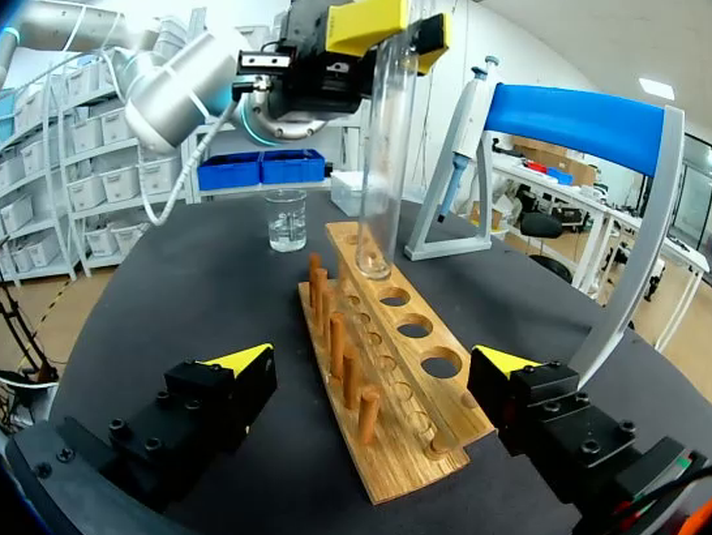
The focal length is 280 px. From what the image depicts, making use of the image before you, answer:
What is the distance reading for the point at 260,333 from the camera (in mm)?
259

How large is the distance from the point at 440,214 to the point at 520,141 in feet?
10.561

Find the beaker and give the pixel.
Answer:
(288, 219)

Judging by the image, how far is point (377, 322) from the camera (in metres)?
0.164

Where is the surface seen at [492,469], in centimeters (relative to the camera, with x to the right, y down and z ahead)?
(9.2, 14.5, 13.7)

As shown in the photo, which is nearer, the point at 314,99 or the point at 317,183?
the point at 314,99

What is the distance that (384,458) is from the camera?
143 mm

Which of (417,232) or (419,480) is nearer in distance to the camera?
(419,480)

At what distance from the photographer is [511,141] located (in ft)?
8.919

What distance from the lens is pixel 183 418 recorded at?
0.057m

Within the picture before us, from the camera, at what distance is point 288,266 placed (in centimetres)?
37.2

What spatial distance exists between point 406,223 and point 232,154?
191.0 centimetres

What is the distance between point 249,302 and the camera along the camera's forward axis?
301mm

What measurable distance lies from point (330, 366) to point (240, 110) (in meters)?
0.262

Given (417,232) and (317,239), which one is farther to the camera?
(317,239)

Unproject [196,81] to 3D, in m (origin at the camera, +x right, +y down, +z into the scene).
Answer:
(-0.171, -0.187, 0.200)

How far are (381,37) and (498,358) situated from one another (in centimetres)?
13.6

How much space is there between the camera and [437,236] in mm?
478
